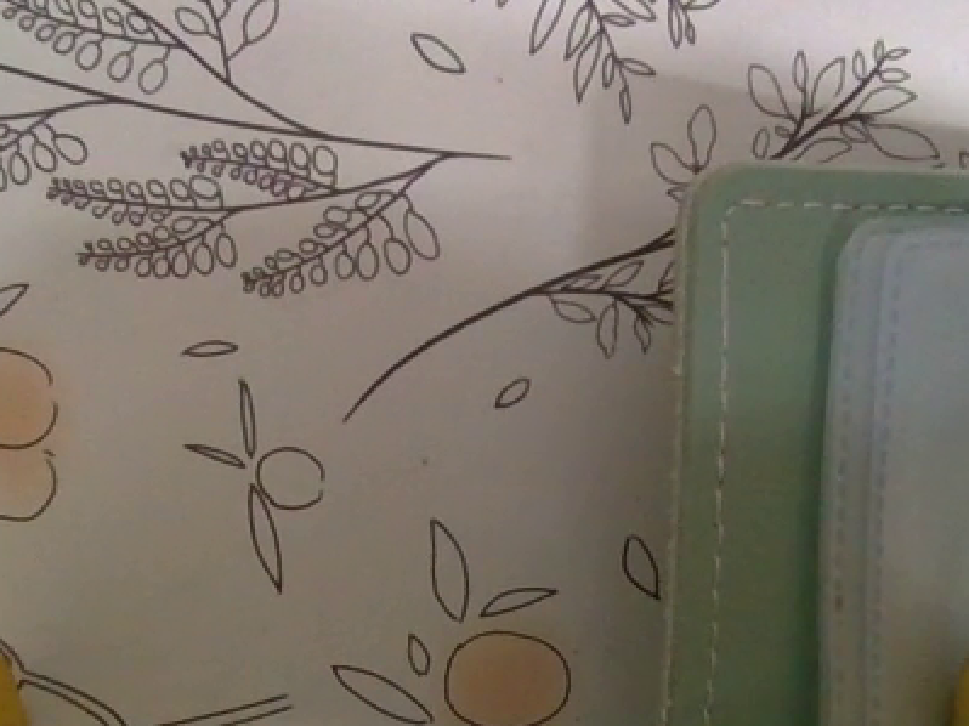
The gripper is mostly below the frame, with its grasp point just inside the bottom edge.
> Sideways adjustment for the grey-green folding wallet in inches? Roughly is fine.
Right: 1 inch.
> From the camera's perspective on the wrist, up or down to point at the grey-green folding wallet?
Up.
